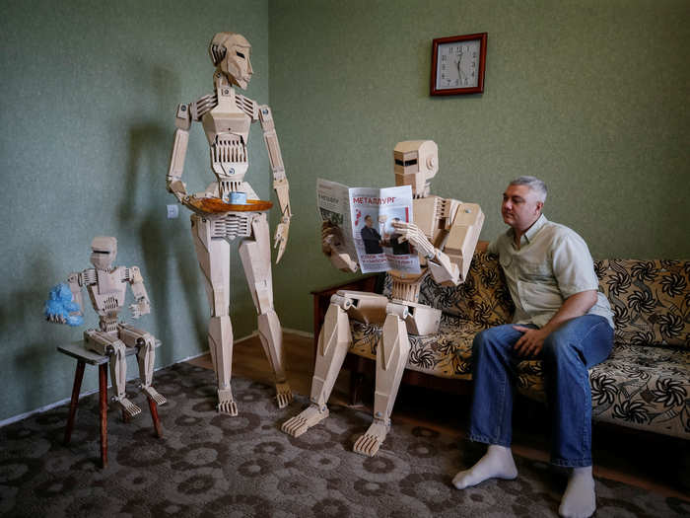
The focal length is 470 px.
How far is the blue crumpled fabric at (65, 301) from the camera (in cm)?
191.6
